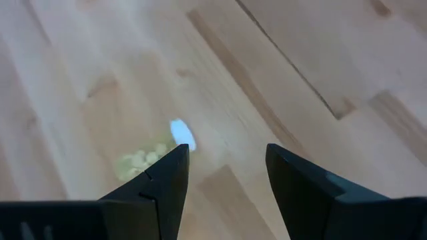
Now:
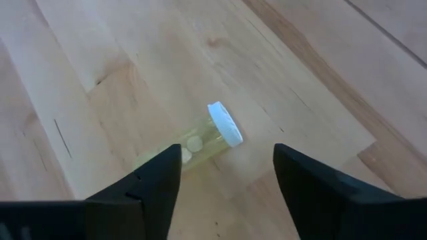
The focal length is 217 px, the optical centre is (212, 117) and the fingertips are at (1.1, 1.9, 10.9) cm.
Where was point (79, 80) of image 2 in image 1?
[74, 92]
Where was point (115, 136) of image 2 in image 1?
[101, 140]
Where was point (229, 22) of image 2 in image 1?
[195, 58]
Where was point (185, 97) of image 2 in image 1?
[157, 113]
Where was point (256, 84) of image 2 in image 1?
[210, 107]
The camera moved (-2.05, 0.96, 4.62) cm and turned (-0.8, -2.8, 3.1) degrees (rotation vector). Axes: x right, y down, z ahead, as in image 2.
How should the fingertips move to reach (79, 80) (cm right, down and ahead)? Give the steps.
Match in image 1: (74, 92)
Lens distortion: small
Corrected for the turn = (74, 92) rotated by (0.8, 2.8, -3.1) degrees = (87, 97)
Parallax in y = 97 - 80 = 17 px
Pixels from centre = 97 - 117 = -20 px
Depth = (focal length · move down - pixels from centre · move ahead) / parallax = (217 · 0.96 - (-20) · 4.62) / 17 = (208.32 - (-92.4)) / 17 = 300.72 / 17 = 17.7 cm
Right of the camera = (x - centre x) · depth / focal length = (79 - 212) · 17.7 / 217 = -10.8 cm
Down from the camera = (y - centre y) · depth / focal length = (80 - 117) · 17.7 / 217 = -3.0 cm
Offset = (right, down, depth) - fingertips = (-10.8, -3.0, 17.7) - (1.1, 1.9, 10.9) = (-11.9, -4.9, 6.8) cm
Between the fingers? no
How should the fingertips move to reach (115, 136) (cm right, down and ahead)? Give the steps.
Match in image 1: (101, 140)
Lens distortion: small
Corrected for the turn = (101, 140) rotated by (0.8, 2.8, -3.1) degrees = (115, 142)
Parallax in y = 142 - 136 = 6 px, too small to triangulate
Estimated depth ≈ 15.3 cm
Right of the camera = (x - centre x) · depth / focal length = (115 - 212) · 15.3 / 217 = -6.8 cm
Down from the camera = (y - centre y) · depth / focal length = (136 - 117) · 15.3 / 217 = 1.3 cm
Offset = (right, down, depth) - fingertips = (-6.8, 1.3, 15.3) - (1.1, 1.9, 10.9) = (-7.9, -0.6, 4.4) cm
Between the fingers? no
